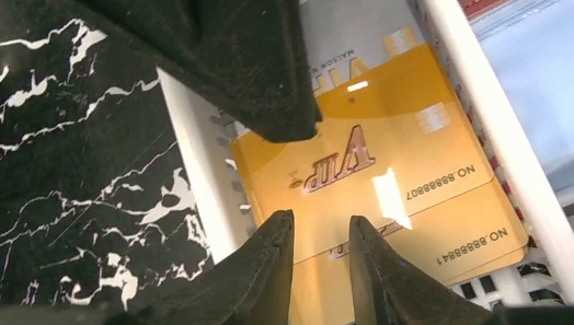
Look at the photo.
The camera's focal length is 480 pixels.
Now find how far the surface at (133, 54) is from the surface at (513, 161). 18.9 cm
depth from camera for the surface at (133, 54) 24.5 cm
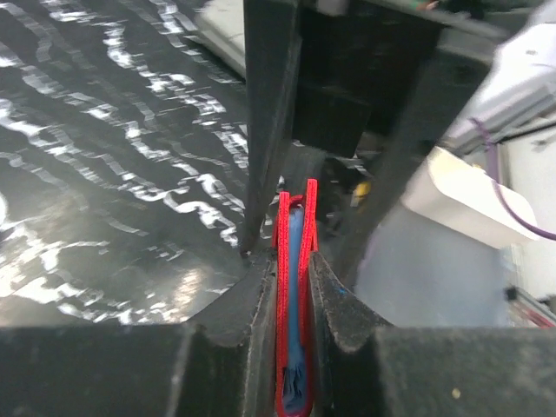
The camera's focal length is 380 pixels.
Now find how far the surface at (204, 276) is from the surface at (431, 43). 33.7 cm
depth from camera for the surface at (431, 43) 14.1 cm
